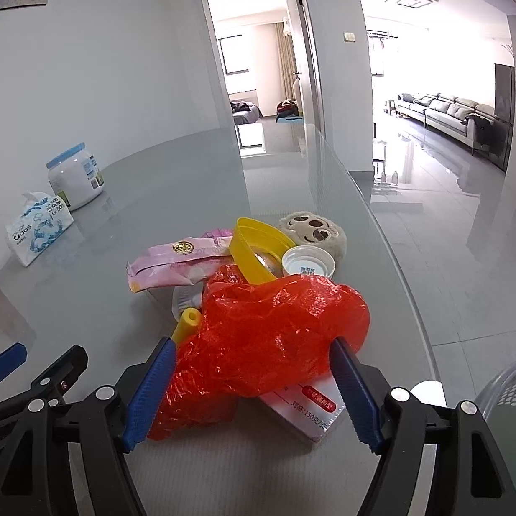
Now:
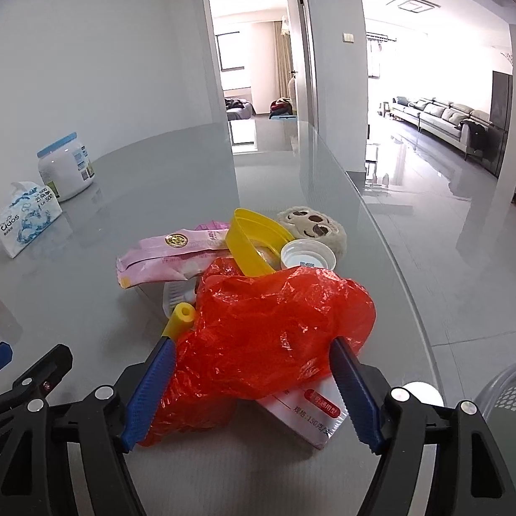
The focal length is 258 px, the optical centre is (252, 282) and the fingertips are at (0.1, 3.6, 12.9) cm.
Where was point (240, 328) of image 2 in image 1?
[239, 329]
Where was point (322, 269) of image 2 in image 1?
[316, 276]
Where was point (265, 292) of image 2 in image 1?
[264, 297]
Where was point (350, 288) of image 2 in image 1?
[343, 292]
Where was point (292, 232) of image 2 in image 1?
[293, 238]
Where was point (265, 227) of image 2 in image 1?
[267, 234]
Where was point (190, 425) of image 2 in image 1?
[196, 421]
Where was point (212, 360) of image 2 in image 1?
[214, 360]
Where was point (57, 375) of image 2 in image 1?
[73, 375]
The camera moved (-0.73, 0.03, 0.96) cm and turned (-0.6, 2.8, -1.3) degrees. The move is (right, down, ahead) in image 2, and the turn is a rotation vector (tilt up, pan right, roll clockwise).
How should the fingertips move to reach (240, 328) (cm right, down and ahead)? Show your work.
Match in image 1: (239, 329)
Lens distortion: small
Without the rotation = (239, 329) rotated by (0.6, -2.8, 1.3) degrees = (225, 326)
Disparity in x = 225 - 240 = -15 px
Pixels from centre = 225 - 252 = -27 px
Depth = (focal length * move right - pixels from centre * move ahead) / disparity = (258 * (-0.73) - (-27) * 0.96) / (-15) = (-188.34 - (-25.92)) / (-15) = -162.42 / (-15) = 10.8 cm
Right of the camera = (x - centre x) * depth / focal length = (240 - 252) * 10.8 / 258 = -0.5 cm
Down from the camera = (y - centre y) * depth / focal length = (328 - 282) * 10.8 / 258 = 1.9 cm
From the fingertips = (right, down, depth) - fingertips = (-0.5, 1.9, 10.8) - (0.1, 3.6, 12.9) = (-0.6, -1.7, -2.1) cm
Between the fingers? no
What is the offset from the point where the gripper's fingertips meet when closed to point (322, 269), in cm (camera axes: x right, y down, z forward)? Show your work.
Match in image 1: (316, 276)
Lens distortion: small
Without the rotation = (316, 276) rotated by (0.6, -2.8, 1.3) degrees = (303, 275)
Disparity in x = 303 - 322 = -19 px
Pixels from centre = 303 - 252 = 51 px
Depth = (focal length * move right - pixels from centre * move ahead) / disparity = (258 * (-0.73) - 51 * 0.96) / (-19) = (-188.34 - 48.96) / (-19) = -237.3 / (-19) = 12.5 cm
Right of the camera = (x - centre x) * depth / focal length = (322 - 252) * 12.5 / 258 = 3.4 cm
Down from the camera = (y - centre y) * depth / focal length = (269 - 282) * 12.5 / 258 = -0.6 cm
From the fingertips = (right, down, depth) - fingertips = (3.4, -0.6, 12.5) - (0.1, 3.6, 12.9) = (3.3, -4.2, -0.4) cm
Between the fingers? no
